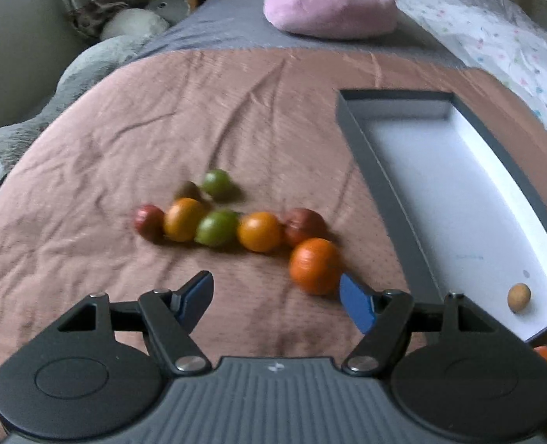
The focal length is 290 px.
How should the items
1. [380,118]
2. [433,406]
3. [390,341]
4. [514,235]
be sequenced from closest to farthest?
[433,406] < [390,341] < [514,235] < [380,118]

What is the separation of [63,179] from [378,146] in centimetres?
37.3

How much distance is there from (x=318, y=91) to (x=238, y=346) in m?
0.34

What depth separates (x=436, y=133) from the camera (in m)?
0.32

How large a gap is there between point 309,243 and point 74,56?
63.16 inches

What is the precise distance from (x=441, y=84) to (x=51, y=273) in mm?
597

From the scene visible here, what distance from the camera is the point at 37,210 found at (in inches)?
9.81

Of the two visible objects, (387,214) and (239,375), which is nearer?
(239,375)

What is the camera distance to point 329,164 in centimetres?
29.0

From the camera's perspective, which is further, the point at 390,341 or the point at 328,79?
the point at 328,79

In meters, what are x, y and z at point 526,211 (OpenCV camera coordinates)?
(0.272, -0.008, 0.224)

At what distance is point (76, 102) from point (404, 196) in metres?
0.53

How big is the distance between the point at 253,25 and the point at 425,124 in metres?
0.52

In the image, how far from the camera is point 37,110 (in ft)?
2.76

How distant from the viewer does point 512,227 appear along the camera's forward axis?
23.5 cm

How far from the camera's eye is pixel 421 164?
0.29 meters

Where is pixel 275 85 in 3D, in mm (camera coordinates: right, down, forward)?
(2, -194, 384)

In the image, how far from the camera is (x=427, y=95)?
0.32 m

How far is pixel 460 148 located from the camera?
305 mm

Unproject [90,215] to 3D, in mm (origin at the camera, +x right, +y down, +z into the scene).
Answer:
(-187, -4, 256)

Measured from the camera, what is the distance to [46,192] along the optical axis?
266 millimetres

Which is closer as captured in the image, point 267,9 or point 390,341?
point 390,341

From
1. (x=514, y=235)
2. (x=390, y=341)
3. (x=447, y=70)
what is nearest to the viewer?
(x=390, y=341)
